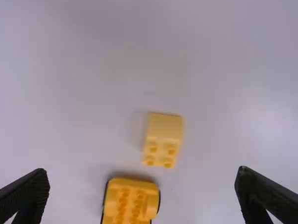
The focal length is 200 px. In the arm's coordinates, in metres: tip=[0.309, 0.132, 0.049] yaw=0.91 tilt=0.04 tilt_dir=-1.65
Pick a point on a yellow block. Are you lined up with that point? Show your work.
Yellow block: pixel (164, 139)
Where the gripper would land: (144, 101)
Gap right in the picture ~ 0.017 m
Gap up in the picture ~ -0.026 m
Picture right, in the arm's axes = (cos(yaw), sin(yaw)) = (cos(0.91), sin(0.91)) = (0.614, 0.790)
Picture up, in the arm's axes = (-sin(yaw), cos(yaw)) = (-0.790, 0.614)
Move = gap right * picture right + gap up * picture up = 0.017 * (0.614, 0.790) + (-0.026) * (-0.790, 0.614) = (0.031, -0.003) m
Target = tip + move = (0.309, 0.132) + (0.031, -0.003) = (0.340, 0.129) m
Length of the move = sqrt(0.031**2 + (-0.003)**2) = 0.031 m
Lined up (within 0.02 m)? 0.031 >= 0.02, so no
